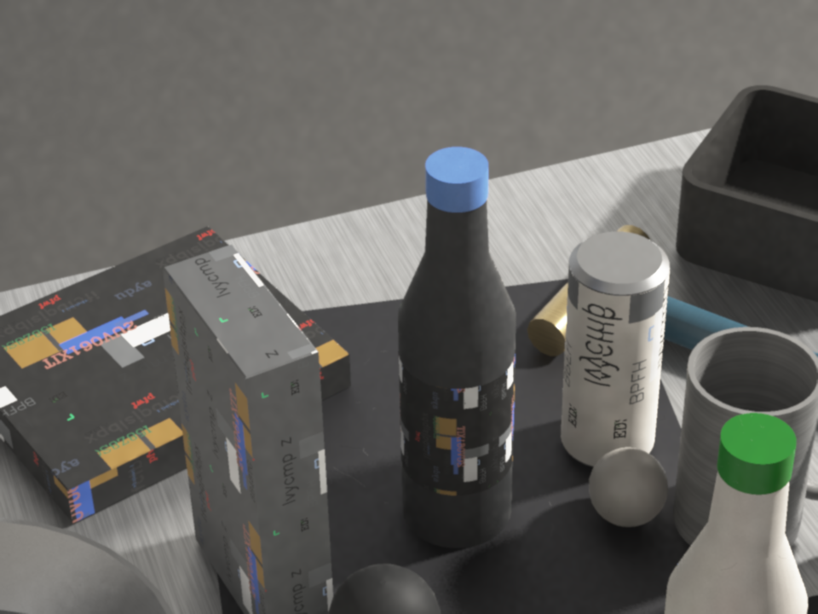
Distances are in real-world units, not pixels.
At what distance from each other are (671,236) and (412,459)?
31.8 centimetres

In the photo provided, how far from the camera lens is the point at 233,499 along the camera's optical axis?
95.4 cm

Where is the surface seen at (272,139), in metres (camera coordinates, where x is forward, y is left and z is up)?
(2.904, 0.205, 0.251)

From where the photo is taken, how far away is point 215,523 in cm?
100.2

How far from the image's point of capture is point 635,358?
103.4 centimetres

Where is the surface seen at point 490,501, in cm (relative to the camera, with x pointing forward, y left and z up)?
(103.0, -4.3, -10.4)

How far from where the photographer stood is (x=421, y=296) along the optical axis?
956 mm

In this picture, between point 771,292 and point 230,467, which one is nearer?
point 230,467

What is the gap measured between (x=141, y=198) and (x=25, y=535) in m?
1.821

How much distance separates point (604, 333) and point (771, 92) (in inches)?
13.04

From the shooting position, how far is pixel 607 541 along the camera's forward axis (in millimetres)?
1047

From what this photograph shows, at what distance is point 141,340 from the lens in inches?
44.95

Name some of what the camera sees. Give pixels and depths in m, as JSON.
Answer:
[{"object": "box", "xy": [250, 435], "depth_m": 0.891}, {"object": "can", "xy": [613, 344], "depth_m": 1.026}]

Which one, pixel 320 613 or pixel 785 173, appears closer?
pixel 320 613

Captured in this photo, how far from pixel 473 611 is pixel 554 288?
273mm

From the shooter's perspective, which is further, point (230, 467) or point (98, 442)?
point (98, 442)

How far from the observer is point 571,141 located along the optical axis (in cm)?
288.7

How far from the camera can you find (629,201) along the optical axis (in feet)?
4.225
